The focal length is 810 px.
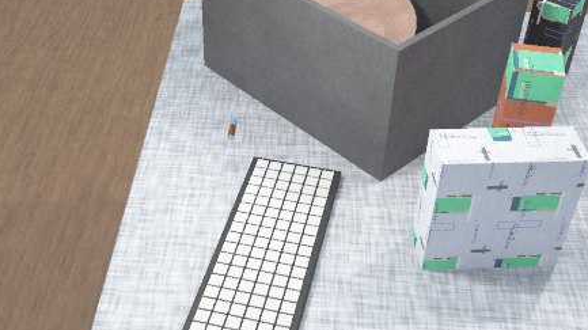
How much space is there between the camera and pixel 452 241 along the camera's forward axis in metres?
1.01

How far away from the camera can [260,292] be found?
3.221 ft

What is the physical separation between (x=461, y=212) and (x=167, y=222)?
386mm

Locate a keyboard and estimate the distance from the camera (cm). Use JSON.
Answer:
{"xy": [261, 272], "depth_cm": 100.7}

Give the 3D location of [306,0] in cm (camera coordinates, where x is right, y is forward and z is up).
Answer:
(1.6, 111.8, 22.7)

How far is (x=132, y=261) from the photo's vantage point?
1.03m

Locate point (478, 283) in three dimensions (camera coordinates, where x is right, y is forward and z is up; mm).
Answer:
(230, 1031, -147)

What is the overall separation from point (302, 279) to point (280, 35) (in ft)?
1.25

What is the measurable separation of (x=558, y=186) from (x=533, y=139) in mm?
63

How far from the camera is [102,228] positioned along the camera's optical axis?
2025mm

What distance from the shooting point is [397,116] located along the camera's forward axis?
3.633 feet

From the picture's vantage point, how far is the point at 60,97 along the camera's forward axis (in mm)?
2444

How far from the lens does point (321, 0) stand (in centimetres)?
136.4

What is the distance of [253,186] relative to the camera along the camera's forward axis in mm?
1126

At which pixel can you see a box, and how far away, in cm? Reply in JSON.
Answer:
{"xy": [497, 196], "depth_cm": 96.8}
